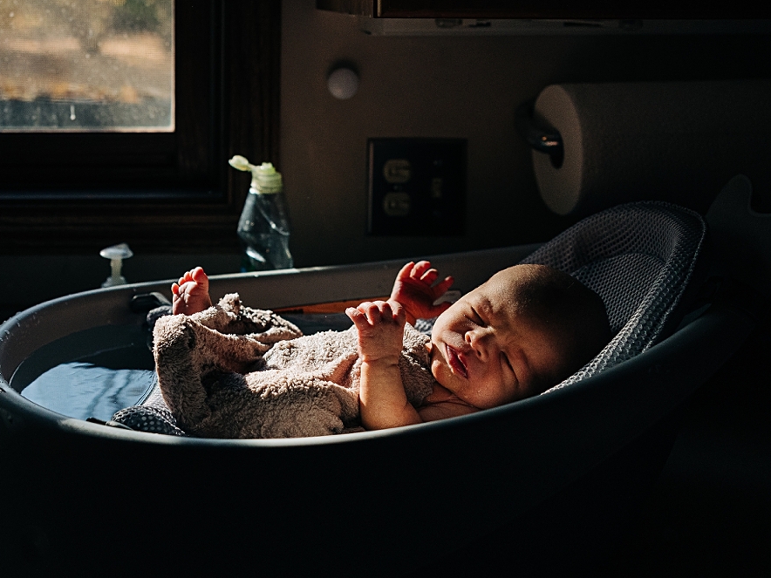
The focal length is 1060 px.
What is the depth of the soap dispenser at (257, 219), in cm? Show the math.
Edges: (243, 156), (256, 271)
Real span: about 13.2 cm
Span in pixels = sqrt((256 - 243)^2 + (271 - 156)^2) = 116 px
Distance = focal length * real span / span in pixels = 1060 * 13.2 / 116 = 120.6 cm
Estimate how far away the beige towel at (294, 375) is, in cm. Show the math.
Edges: (154, 364), (430, 364)
Real span: about 21.7 cm
Span in pixels = 430 - 154 = 276 px
Distance = focal length * real span / span in pixels = 1060 * 21.7 / 276 = 83.3 cm
